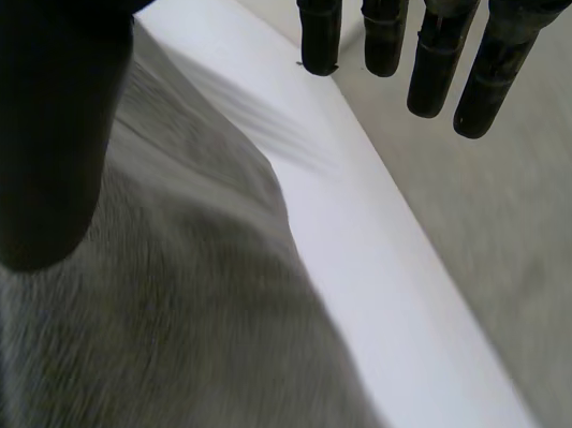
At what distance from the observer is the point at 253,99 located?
1.675ft

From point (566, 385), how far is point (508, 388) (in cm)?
6.9

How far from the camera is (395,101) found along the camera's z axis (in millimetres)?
792

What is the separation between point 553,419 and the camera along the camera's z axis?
1.721ft

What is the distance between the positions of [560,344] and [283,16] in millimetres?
710

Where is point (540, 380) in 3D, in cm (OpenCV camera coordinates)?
(33.9, 22.2, 54.3)

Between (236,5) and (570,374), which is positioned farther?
(236,5)

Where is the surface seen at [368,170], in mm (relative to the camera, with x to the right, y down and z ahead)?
(132, -70, 673)

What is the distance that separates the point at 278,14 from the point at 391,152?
1.098 ft

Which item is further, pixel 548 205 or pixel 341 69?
pixel 341 69

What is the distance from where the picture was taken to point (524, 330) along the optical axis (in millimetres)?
569

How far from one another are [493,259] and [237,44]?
0.483m

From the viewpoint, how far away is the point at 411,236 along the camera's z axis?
0.629 metres

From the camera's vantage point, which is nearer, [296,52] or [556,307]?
[556,307]

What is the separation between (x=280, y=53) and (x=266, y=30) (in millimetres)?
65

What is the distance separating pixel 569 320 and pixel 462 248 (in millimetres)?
174

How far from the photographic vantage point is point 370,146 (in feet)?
2.554

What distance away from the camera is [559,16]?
623mm

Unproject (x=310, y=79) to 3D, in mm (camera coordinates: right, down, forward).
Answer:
(44, -240, 758)

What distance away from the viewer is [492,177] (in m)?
0.642

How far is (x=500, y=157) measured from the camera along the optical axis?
64.0cm
